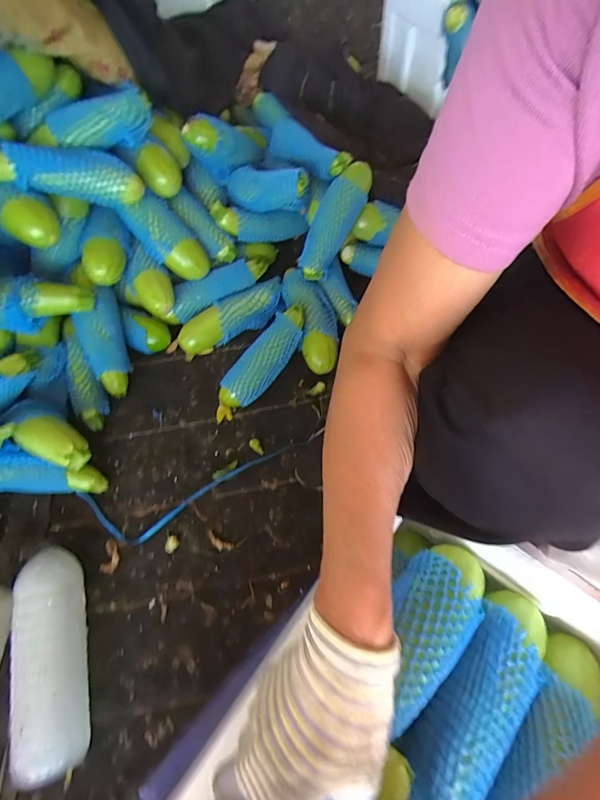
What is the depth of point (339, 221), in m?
0.686
